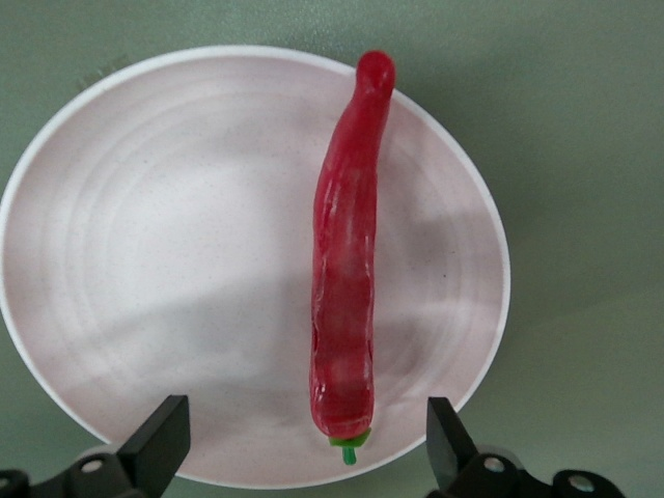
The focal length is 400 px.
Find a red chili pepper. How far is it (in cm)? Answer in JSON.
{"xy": [347, 281], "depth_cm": 15.0}
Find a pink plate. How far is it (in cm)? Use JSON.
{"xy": [157, 259], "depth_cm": 17.3}
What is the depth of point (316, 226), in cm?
14.4
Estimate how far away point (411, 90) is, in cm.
15.4
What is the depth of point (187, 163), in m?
0.156
